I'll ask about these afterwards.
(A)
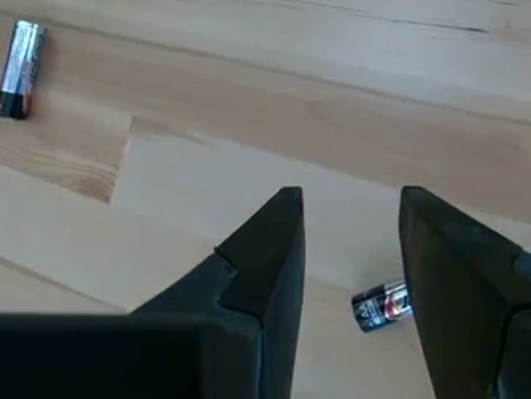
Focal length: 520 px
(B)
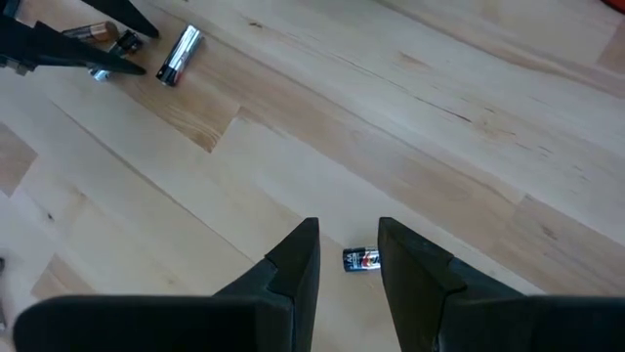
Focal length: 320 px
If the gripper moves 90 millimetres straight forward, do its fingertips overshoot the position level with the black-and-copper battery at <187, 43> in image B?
no
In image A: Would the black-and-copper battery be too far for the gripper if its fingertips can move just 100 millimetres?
yes
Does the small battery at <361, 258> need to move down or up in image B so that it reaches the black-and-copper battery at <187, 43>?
up
